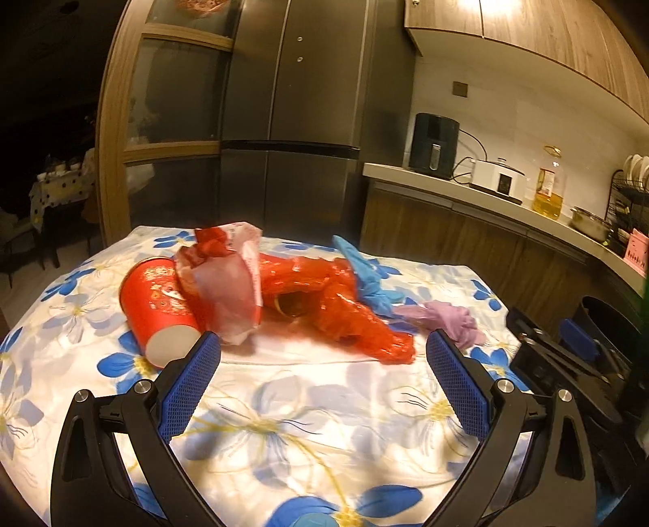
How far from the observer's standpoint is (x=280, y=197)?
3.134 feet

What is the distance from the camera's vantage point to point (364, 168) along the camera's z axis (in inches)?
33.76

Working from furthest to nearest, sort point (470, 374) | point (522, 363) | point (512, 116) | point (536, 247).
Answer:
point (512, 116) → point (536, 247) → point (522, 363) → point (470, 374)

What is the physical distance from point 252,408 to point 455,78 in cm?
158.5

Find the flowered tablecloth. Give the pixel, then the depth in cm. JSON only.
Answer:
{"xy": [284, 426], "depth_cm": 15.0}

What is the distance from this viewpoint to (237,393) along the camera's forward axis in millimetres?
168

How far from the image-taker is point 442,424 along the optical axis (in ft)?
0.510

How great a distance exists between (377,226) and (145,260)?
0.840m

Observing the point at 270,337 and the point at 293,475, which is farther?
the point at 270,337

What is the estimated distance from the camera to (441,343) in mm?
96

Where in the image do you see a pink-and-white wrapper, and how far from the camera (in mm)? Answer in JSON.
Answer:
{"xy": [227, 280], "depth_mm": 168}

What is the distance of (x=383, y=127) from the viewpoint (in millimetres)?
911

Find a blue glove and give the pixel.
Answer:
(361, 272)

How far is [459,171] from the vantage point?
1.070 m

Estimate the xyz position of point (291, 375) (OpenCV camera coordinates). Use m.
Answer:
(-0.026, 0.092, 0.194)

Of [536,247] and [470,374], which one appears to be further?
[536,247]

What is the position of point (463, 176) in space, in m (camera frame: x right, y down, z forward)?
(0.709, -0.446, 1.065)

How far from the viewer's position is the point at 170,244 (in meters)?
0.385

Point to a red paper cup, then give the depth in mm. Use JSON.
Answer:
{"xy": [158, 302], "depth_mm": 164}

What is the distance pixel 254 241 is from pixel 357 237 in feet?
2.729

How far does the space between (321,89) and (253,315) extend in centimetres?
83.4

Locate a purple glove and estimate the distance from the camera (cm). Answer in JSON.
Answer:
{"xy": [442, 320], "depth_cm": 22.7}

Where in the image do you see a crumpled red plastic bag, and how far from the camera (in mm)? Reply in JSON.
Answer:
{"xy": [345, 308], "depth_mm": 213}
